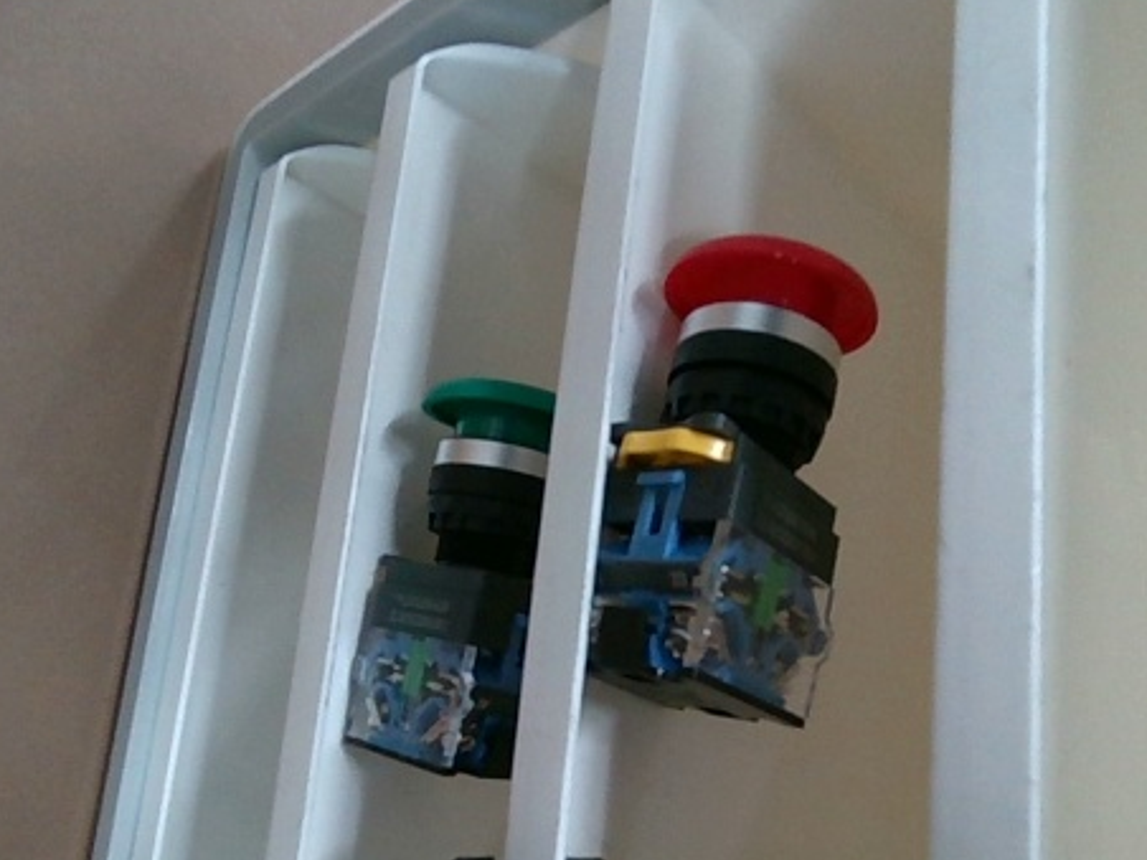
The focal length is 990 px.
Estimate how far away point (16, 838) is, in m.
0.234
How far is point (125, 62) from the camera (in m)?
0.260
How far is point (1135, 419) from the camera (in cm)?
16.3
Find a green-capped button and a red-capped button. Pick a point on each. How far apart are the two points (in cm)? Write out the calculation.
Green-capped button: at (493, 409), depth ≈ 19.7 cm
Red-capped button: at (775, 270), depth ≈ 15.5 cm
Gap across the image ≈ 5.1 cm
Depth gap = 19.7 − 15.5 = 4.2 cm
Total distance = √(gap across the image² + depth gap²) = √(5.1² + 4.2²) = 6.6 cm
